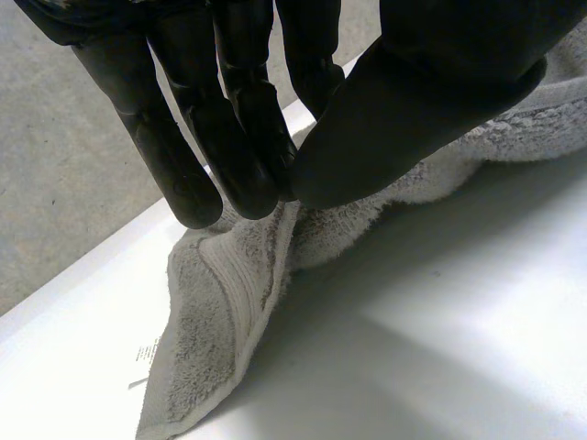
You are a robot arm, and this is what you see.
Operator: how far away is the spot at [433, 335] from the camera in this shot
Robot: ~154 mm
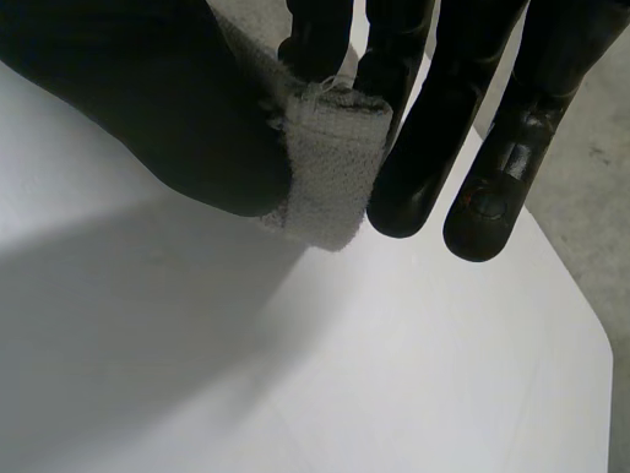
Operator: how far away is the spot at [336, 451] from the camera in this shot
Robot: ~219 mm
